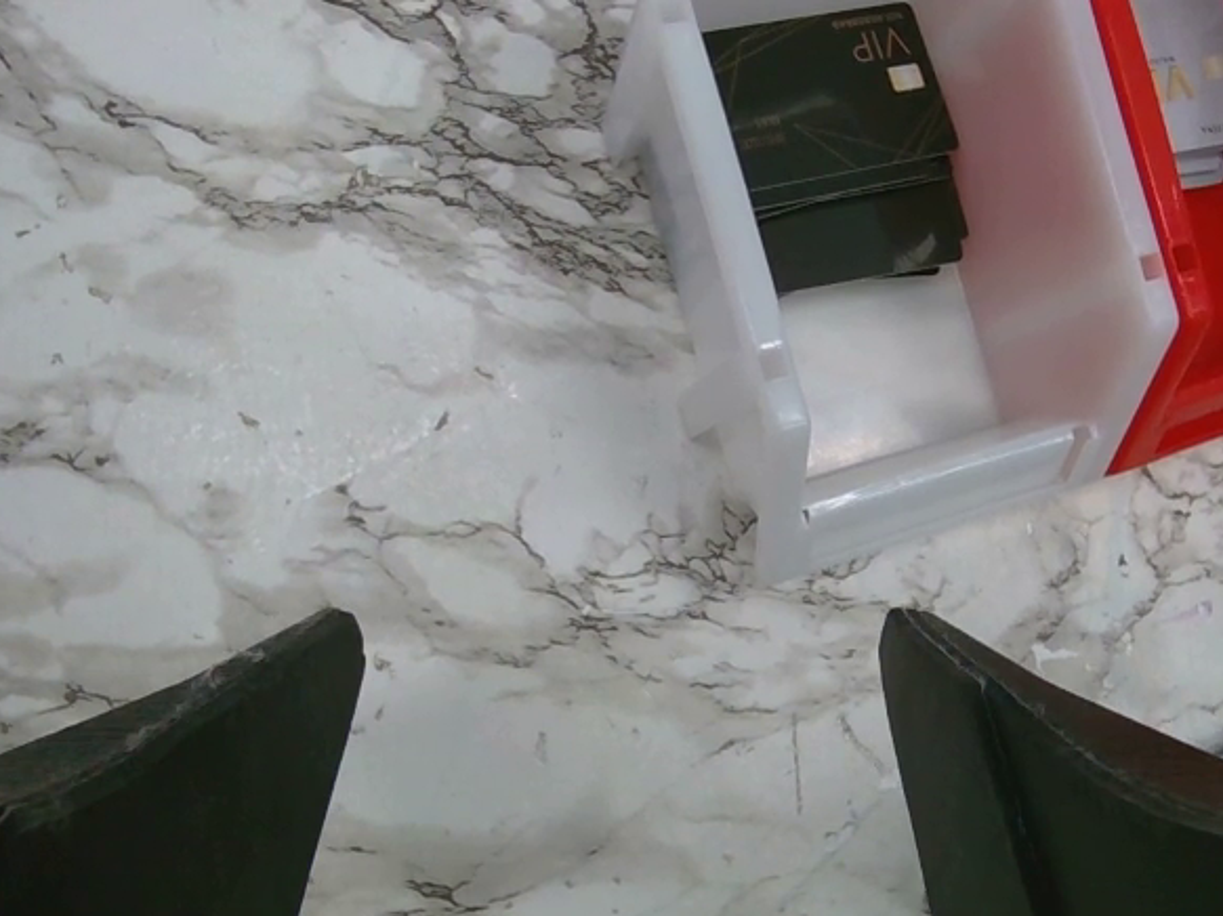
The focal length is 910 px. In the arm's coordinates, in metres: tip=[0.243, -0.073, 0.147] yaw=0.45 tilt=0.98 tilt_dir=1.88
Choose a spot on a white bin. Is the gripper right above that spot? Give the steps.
White bin: at (904, 400)
Spot straight below the gripper: (551, 615)
Gap right in the picture ≈ 0.117 m
Gap up in the picture ≈ 0.072 m
Picture right, in the arm's axes = (cos(yaw), sin(yaw)) = (cos(0.45), sin(0.45)) = (0.900, 0.435)
Picture up, in the arm's axes = (-sin(yaw), cos(yaw)) = (-0.435, 0.900)
Move = gap right * picture right + gap up * picture up = 0.117 * (0.900, 0.435) + 0.072 * (-0.435, 0.900) = (0.074, 0.116) m
Goal = tip + move = (0.243, -0.073) + (0.074, 0.116) = (0.317, 0.043) m
Distance to move = sqrt(0.074^2 + 0.116^2) = 0.138 m
Lined up (within 0.02 m)? 0.138 >= 0.02, so no
